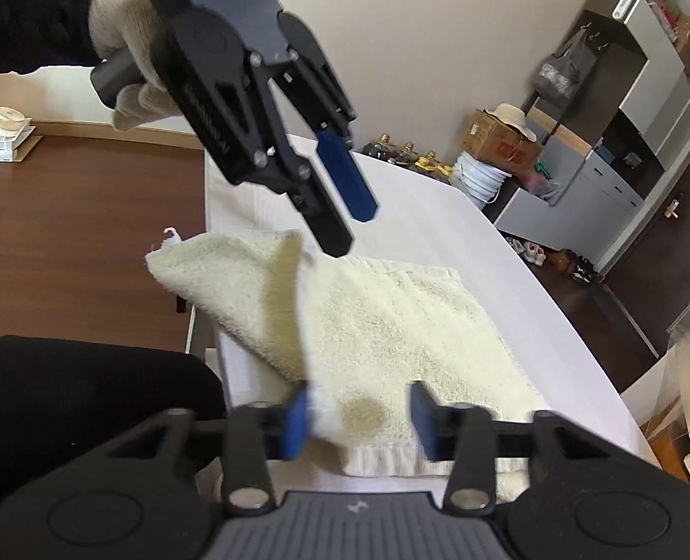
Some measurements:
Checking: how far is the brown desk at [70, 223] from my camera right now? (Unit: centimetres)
103.1 cm

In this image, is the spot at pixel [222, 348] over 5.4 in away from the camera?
Yes

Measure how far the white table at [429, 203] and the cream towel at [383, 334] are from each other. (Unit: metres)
0.262 m

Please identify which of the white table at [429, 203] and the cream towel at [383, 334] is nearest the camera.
The cream towel

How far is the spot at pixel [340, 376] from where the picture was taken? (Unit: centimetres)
18.8 cm

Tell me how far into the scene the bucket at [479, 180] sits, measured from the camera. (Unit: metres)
1.938 m

